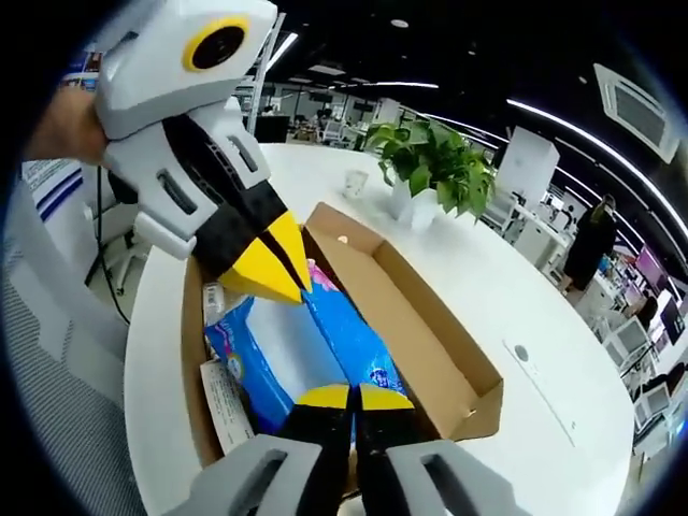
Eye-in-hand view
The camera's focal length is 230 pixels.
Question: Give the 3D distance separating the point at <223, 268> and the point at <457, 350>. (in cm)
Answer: 28.9 centimetres

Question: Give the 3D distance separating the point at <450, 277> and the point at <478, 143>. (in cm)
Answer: 641.4 centimetres

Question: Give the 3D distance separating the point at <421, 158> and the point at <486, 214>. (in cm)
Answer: 287.9 centimetres

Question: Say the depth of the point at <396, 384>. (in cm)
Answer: 12.8 centimetres

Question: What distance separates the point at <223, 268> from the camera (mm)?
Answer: 86 millimetres

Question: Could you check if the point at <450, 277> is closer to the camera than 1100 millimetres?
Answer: Yes

